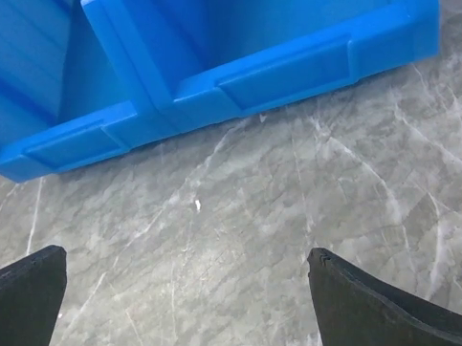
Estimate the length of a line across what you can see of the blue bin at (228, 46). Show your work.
Real size ≈ 17.1 cm
Opposite edges: (108, 55), (429, 55)
Size in pixels = 429 − 108 = 321 px
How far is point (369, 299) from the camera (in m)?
0.094
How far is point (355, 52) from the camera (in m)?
0.208
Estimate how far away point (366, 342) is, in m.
0.096
